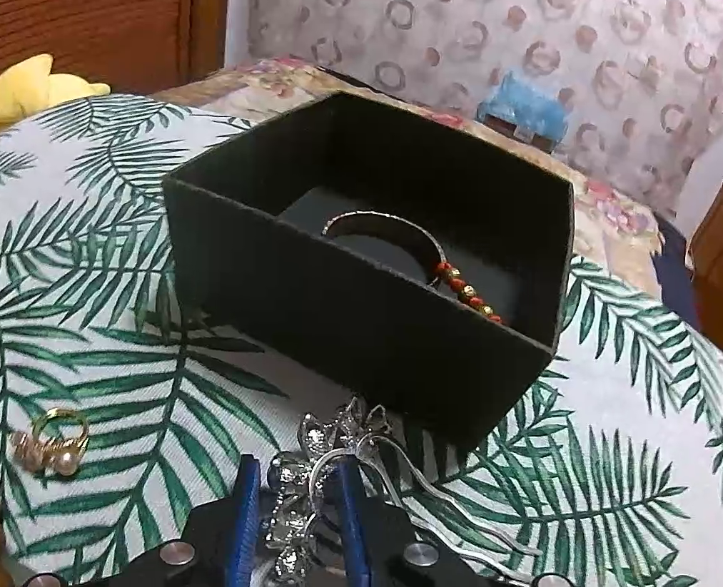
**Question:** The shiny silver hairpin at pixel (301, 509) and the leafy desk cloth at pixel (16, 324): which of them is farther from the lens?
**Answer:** The leafy desk cloth is the more distant one.

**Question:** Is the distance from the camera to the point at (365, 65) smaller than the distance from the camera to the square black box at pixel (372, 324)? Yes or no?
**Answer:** No

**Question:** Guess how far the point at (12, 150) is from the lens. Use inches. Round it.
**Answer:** I'd say 10 inches.

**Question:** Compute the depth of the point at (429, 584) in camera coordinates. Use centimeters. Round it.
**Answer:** That's 6 centimeters.

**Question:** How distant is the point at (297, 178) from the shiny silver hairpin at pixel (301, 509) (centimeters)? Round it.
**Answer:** About 16 centimeters, straight-line.

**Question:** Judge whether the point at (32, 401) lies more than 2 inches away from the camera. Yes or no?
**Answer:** Yes

